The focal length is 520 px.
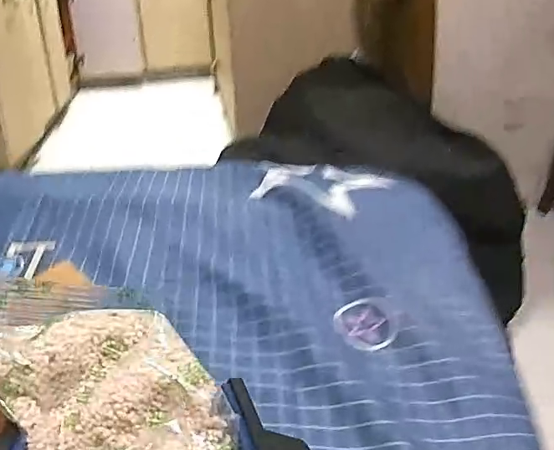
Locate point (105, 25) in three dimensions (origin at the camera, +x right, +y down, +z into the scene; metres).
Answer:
(-0.995, -1.272, 2.917)

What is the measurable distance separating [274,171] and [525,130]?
1.392 m

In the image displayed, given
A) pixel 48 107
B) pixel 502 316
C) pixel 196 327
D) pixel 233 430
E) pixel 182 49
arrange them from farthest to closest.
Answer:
pixel 182 49
pixel 48 107
pixel 502 316
pixel 196 327
pixel 233 430

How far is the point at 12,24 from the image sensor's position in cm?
178.4

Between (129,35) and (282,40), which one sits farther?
(129,35)

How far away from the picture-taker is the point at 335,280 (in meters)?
0.367

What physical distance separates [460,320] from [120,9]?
3.080m

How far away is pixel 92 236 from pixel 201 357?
178 millimetres

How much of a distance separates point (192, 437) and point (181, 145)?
6.926 feet

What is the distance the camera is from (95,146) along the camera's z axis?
2.177 m

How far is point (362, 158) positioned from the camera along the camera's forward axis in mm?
1183

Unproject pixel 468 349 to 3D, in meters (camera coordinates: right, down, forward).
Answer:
(0.128, 0.075, 0.312)

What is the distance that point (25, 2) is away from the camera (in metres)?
1.916

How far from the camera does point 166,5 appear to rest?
291.1cm

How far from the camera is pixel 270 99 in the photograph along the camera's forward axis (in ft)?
5.687

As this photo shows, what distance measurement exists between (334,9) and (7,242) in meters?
1.465

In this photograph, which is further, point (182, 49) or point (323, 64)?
point (182, 49)

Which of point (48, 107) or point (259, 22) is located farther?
point (48, 107)

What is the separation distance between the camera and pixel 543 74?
4.891 ft

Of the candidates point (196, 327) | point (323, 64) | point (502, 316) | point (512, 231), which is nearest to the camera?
point (196, 327)

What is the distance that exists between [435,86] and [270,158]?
0.579 meters

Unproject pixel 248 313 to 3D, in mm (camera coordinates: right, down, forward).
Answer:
(-18, 58, 337)

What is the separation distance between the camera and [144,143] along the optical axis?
2.177m
